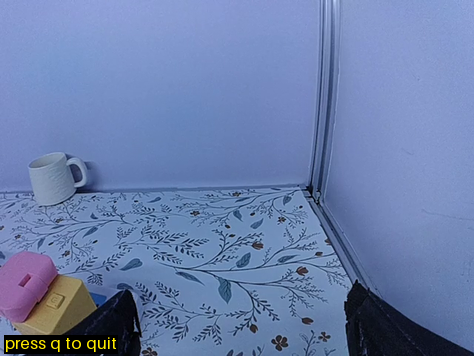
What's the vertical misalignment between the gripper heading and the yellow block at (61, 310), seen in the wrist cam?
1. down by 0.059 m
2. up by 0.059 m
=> 1. down by 0.059 m
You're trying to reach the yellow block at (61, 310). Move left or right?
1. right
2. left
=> 2. left
